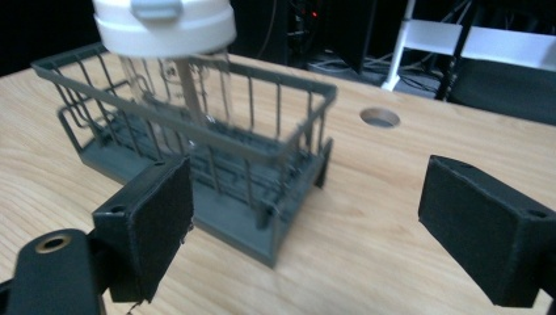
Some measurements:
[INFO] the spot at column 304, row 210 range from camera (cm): 24.5
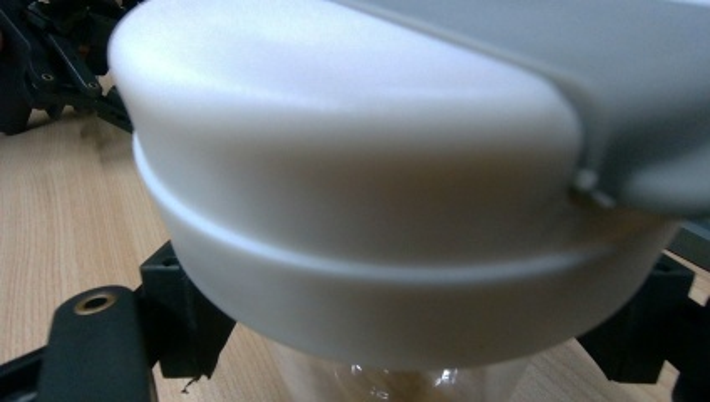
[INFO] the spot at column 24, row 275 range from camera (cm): 16.8
